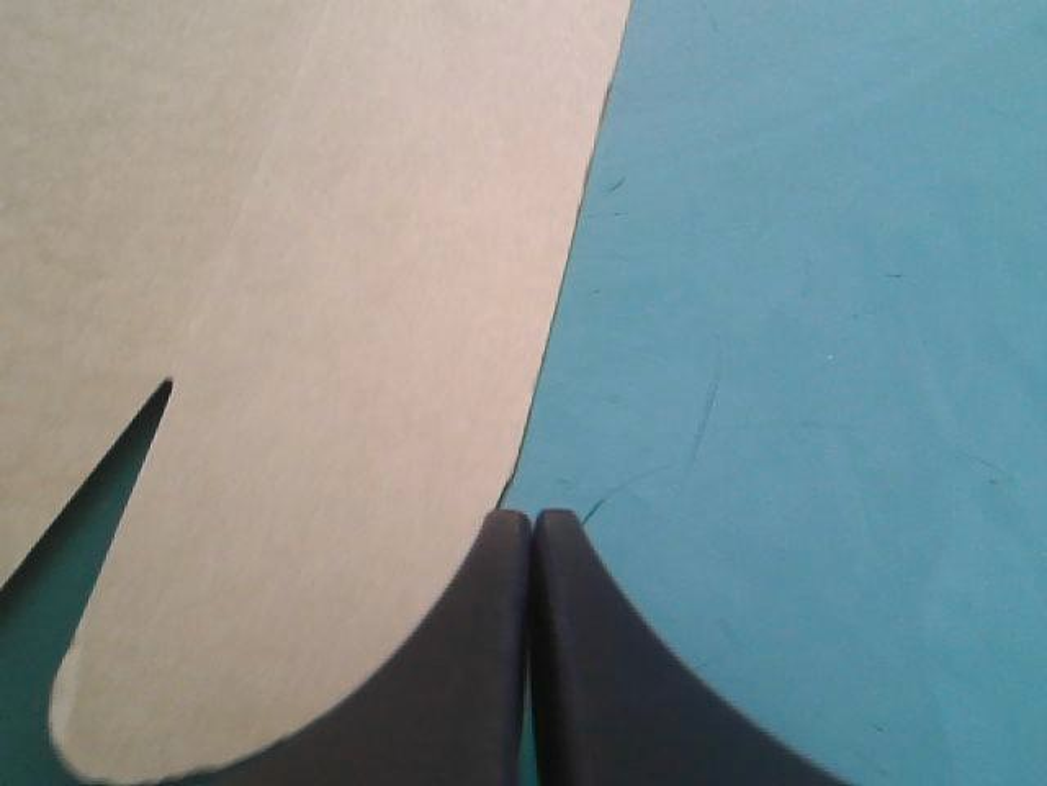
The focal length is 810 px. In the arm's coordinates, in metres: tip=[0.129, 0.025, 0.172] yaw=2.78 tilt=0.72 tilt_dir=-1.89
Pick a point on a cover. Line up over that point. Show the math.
Cover: at (308, 508)
Spot straight below the gripper: (538, 605)
Offset right in the picture ≈ -0.061 m
Offset up in the picture ≈ 0.024 m
Picture right, in the arm's axes = (cos(yaw), sin(yaw)) = (cos(2.78), sin(2.78)) = (-0.935, 0.354)
Picture up, in the arm's axes = (-sin(yaw), cos(yaw)) = (-0.354, -0.935)
Move = offset right * picture right + offset up * picture up = -0.061 * (-0.935, 0.354) + 0.024 * (-0.354, -0.935) = (0.049, -0.044) m
Target = tip + move = (0.129, 0.025) + (0.049, -0.044) = (0.178, -0.019) m
Length of the move = sqrt(0.049^2 + (-0.044)^2) = 0.066 m
Lined up before moving (within 0.02 m)? 0.066 >= 0.02, so no
